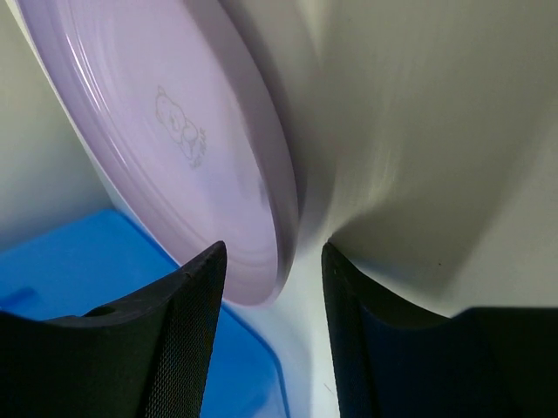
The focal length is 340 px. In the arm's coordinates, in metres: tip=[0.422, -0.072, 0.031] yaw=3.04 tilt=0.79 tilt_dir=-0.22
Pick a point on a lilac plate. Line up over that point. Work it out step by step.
Lilac plate: pixel (159, 86)
Going straight down, the gripper lands at: (298, 230)
Error right in the picture ≈ -0.088 m
Error up in the picture ≈ 0.043 m
Picture right, in the arm's axes = (cos(yaw), sin(yaw)) = (cos(3.04), sin(3.04)) = (-0.995, 0.101)
Picture up, in the arm's axes = (-sin(yaw), cos(yaw)) = (-0.101, -0.995)
Move = error right × picture right + error up × picture up = -0.088 × (-0.995, 0.101) + 0.043 × (-0.101, -0.995) = (0.083, -0.052) m
New position = tip + move = (0.422, -0.072) + (0.083, -0.052) = (0.505, -0.124) m
Length of the move = √(0.083² + (-0.052)²) = 0.098 m
Lined up to begin with (within 0.02 m)? 0.098 ≥ 0.02, so no
